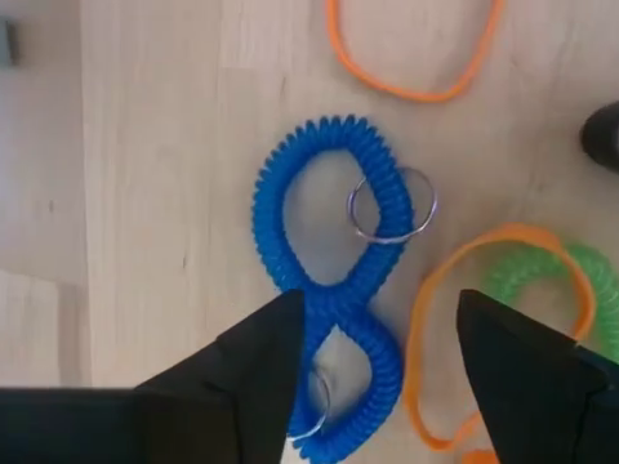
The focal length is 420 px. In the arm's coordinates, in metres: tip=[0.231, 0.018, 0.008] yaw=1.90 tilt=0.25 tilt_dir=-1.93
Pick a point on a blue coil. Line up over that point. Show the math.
Blue coil: pixel (335, 303)
Where the gripper would land: (387, 287)
Error right in the picture: about -0.015 m
Error up in the picture: about -0.004 m
Picture right, in the arm's axes = (cos(yaw), sin(yaw)) = (cos(1.90), sin(1.90)) = (-0.323, 0.946)
Picture up, in the arm's axes = (-sin(yaw), cos(yaw)) = (-0.946, -0.323)
Move = error right * picture right + error up * picture up = -0.015 * (-0.323, 0.946) + (-0.004) * (-0.946, -0.323) = (0.009, -0.013) m
Goal = tip + move = (0.231, 0.018) + (0.009, -0.013) = (0.240, 0.005) m
Length of the move = sqrt(0.009^2 + (-0.013)^2) = 0.016 m
Lined up already (within 0.02 m)? 0.016 < 0.02, so yes
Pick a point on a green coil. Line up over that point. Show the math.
Green coil: pixel (531, 263)
Where the gripper would land: (387, 287)
Error right in the picture: about 0.040 m
Error up in the picture: about 0.010 m
Picture right, in the arm's axes = (cos(yaw), sin(yaw)) = (cos(1.90), sin(1.90)) = (-0.323, 0.946)
Picture up, in the arm's axes = (-sin(yaw), cos(yaw)) = (-0.946, -0.323)
Move = error right * picture right + error up * picture up = 0.040 * (-0.323, 0.946) + 0.010 * (-0.946, -0.323) = (-0.022, 0.035) m
Goal = tip + move = (0.231, 0.018) + (-0.022, 0.035) = (0.209, 0.053) m
Length of the move = sqrt((-0.022)^2 + 0.035^2) = 0.041 m
Lined up already (within 0.02 m)? 0.041 >= 0.02, so no
